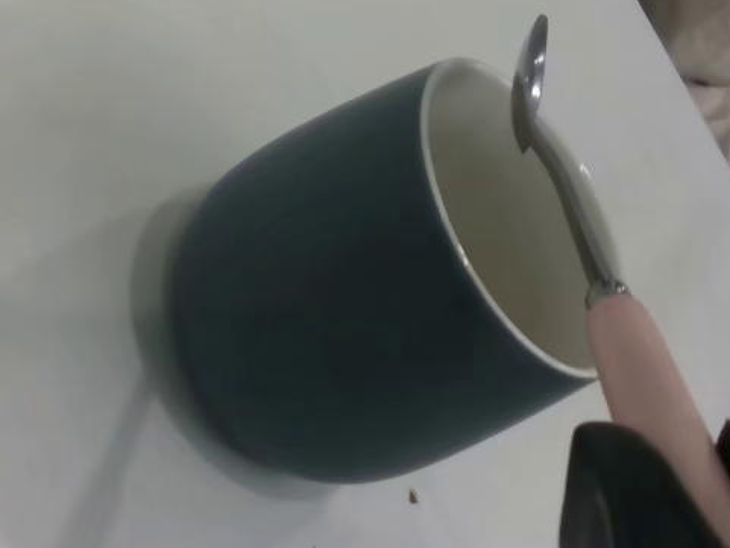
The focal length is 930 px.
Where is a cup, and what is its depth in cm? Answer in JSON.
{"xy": [380, 286], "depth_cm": 19.2}
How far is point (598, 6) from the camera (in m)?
0.612
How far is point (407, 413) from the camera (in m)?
0.205
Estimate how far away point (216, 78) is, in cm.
29.5
